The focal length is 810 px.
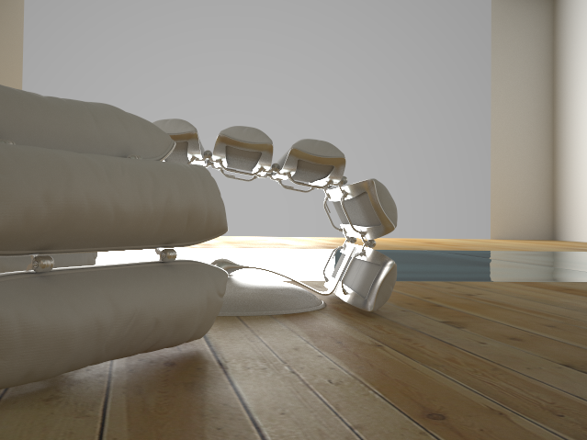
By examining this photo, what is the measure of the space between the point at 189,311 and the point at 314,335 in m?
0.37

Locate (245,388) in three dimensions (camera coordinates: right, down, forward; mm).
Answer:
(-61, 213, 1041)

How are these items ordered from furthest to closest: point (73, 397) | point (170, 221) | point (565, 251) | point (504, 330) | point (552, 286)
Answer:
point (565, 251)
point (552, 286)
point (504, 330)
point (170, 221)
point (73, 397)

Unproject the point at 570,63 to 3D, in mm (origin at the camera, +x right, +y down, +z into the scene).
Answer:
(2666, -1510, 8029)

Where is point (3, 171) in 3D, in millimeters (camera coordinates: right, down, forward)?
(-321, -53, 878)

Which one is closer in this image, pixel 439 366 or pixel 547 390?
pixel 547 390

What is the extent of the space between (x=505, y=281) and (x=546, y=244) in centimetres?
420

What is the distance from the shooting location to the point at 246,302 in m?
1.80

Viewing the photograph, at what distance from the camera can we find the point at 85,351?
1.00 meters

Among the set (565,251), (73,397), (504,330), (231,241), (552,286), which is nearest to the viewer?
(73,397)

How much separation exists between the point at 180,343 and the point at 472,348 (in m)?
0.50

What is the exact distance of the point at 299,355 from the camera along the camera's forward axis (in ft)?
4.25

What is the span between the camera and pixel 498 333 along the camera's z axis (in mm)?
1589

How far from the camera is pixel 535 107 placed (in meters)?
8.31

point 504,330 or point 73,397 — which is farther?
point 504,330

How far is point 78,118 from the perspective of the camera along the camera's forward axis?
1162 mm

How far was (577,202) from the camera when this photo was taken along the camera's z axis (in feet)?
26.0

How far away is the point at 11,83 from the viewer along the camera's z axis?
7.33 metres

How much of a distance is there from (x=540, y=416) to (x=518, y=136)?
25.2 feet

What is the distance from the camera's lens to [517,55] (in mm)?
8275

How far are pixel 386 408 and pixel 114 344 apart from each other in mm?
358

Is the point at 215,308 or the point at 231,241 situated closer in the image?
the point at 215,308

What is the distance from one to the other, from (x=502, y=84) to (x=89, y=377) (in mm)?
7705
